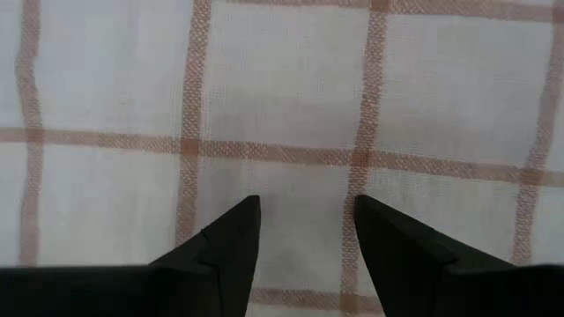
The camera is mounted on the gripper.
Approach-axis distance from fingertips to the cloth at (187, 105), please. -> 20 mm
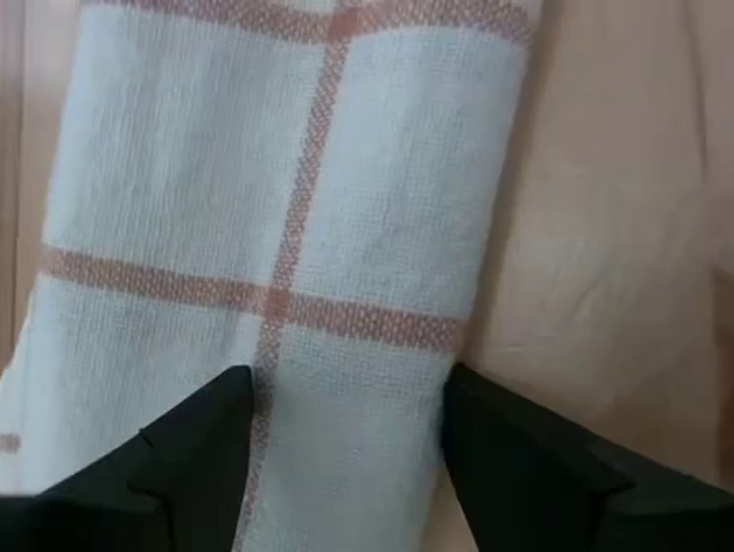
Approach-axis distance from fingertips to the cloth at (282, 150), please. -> 22 mm
